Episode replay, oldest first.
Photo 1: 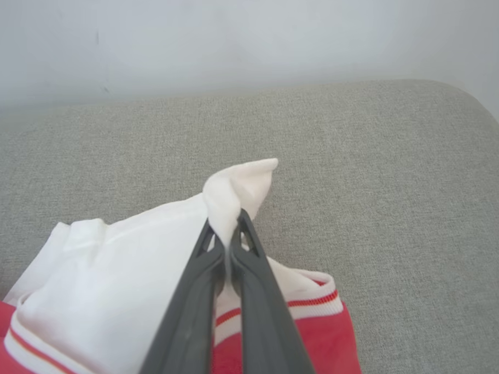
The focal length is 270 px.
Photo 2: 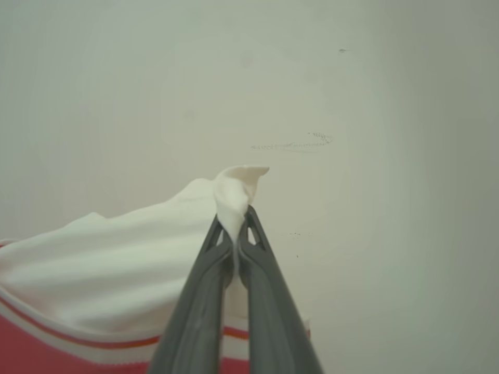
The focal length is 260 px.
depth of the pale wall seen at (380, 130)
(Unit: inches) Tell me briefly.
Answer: About 12.5 inches.
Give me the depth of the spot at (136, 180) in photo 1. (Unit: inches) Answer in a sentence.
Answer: Its depth is about 9.6 inches.
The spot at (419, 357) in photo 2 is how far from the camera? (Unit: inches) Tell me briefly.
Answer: Estimated at 11.0 inches.
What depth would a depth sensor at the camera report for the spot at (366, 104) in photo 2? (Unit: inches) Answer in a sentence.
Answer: Its depth is about 12.7 inches.
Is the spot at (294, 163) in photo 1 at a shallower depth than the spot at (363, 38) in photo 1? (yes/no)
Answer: Yes.
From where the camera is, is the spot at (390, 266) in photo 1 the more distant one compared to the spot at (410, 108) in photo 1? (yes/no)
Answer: No.
